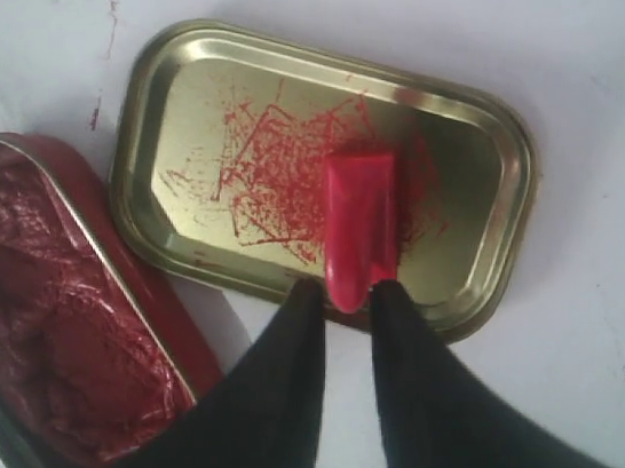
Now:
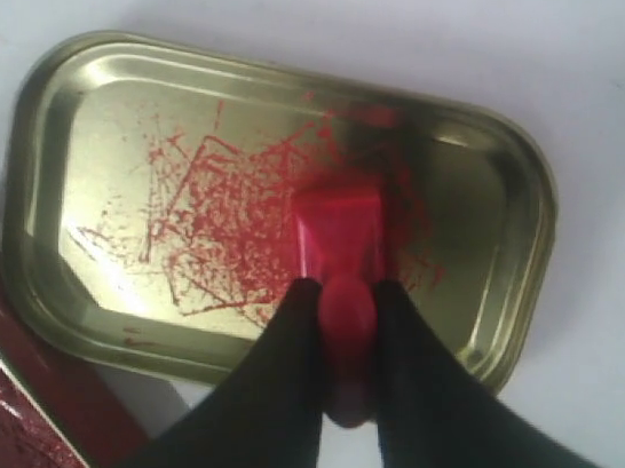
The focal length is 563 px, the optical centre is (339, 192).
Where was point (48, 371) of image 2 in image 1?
[137, 276]
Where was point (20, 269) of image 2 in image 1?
[121, 198]
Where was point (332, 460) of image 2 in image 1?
[349, 372]
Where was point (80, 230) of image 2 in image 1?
[168, 172]
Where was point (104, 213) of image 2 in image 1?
[188, 160]
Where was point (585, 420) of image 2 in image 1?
[558, 356]
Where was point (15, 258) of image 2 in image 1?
[119, 189]
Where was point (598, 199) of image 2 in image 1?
[577, 173]
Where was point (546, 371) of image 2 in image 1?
[528, 312]
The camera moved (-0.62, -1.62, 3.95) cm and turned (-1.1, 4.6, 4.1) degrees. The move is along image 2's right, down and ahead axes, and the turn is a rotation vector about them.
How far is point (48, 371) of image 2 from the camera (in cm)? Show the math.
Same point in image 1: (137, 276)
Lens distortion: small
Corrected for the turn = (137, 276) rotated by (1.1, -4.6, -4.1) degrees = (92, 284)
Parallax in y = 284 - 371 = -87 px
Pixels from centre = 284 - 192 = 92 px
Depth = (focal length × move down - pixels from centre × move ahead) / parallax = (563 × (-1.62) - 92 × 3.95) / (-87) = (-912.06 - 363.4) / (-87) = -1275.46 / (-87) = 14.7 cm
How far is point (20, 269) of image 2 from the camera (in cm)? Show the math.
Same point in image 1: (121, 198)
Lens distortion: small
Corrected for the turn = (121, 198) rotated by (1.1, -4.6, -4.1) degrees = (68, 205)
Parallax in y = 205 - 269 = -64 px
Pixels from centre = 205 - 192 = 13 px
Depth = (focal length × move down - pixels from centre × move ahead) / parallax = (563 × (-1.62) - 13 × 3.95) / (-64) = (-912.06 - 51.35) / (-64) = -963.41 / (-64) = 15.1 cm
